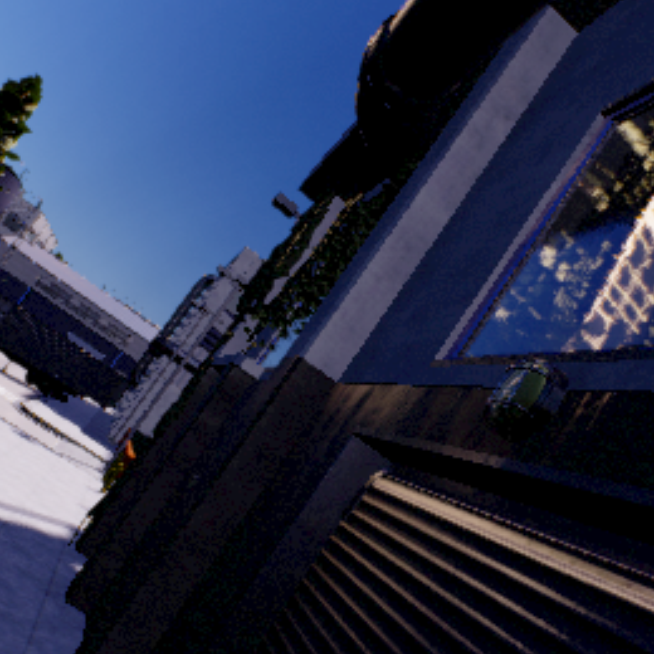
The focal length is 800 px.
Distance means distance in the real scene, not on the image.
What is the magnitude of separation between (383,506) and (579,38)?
6.19m

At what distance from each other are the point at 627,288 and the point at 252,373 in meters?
9.97

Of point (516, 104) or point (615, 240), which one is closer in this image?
point (615, 240)

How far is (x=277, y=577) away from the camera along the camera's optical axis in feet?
20.9

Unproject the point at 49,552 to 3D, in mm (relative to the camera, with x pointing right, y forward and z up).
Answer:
(-5492, 15881, -4541)

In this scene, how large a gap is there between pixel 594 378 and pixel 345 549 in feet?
9.26

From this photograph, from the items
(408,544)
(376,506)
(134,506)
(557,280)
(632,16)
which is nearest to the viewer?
(408,544)

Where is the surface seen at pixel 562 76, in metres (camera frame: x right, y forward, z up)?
(2.56, 8.86, 2.65)

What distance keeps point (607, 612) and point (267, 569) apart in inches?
146

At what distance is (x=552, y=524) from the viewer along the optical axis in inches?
159

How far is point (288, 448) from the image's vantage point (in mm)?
8513

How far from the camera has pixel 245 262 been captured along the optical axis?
53.3 meters

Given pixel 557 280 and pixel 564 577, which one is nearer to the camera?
pixel 564 577

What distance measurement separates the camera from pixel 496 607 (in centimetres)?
381

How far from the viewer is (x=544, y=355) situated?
180 inches

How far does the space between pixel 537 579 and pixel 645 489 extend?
1.01 meters

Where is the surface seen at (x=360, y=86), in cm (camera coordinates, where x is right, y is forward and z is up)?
(46, 1064, 301)

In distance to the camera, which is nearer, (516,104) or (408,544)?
(408,544)

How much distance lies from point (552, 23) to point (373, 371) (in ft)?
15.9

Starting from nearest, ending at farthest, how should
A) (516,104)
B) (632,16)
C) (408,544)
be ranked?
(408,544) < (632,16) < (516,104)

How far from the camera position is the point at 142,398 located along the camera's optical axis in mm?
49402

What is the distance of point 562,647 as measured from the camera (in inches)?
126

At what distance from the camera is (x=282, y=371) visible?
8886 mm
